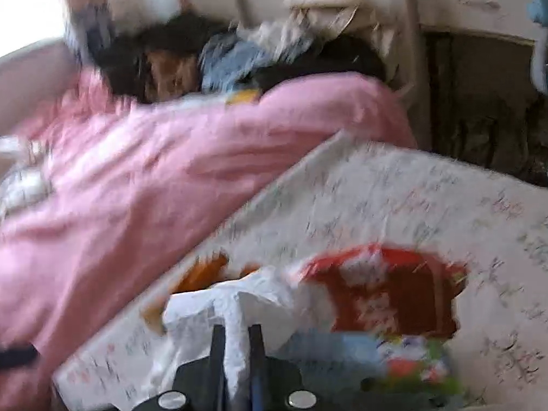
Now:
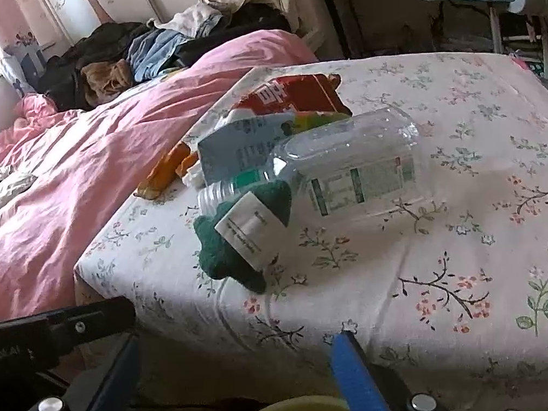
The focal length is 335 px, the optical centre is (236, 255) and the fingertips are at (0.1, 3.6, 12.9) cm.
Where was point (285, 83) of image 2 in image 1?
[391, 264]
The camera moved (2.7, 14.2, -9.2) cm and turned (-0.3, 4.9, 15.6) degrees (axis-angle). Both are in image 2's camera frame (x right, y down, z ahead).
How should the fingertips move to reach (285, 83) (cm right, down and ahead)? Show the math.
In image 1: (391, 264)
Lens distortion: too large to triangulate
Depth by eye ≈ 28.0 cm
Right of the camera ≈ 4.5 cm
Down from the camera ≈ -16.0 cm
From the fingertips = (right, down, depth) − fingertips = (4.5, -16.0, 28.0) − (0.1, 3.6, 12.9) = (4.4, -19.6, 15.1) cm
Would closing now pinch that exact spot? no
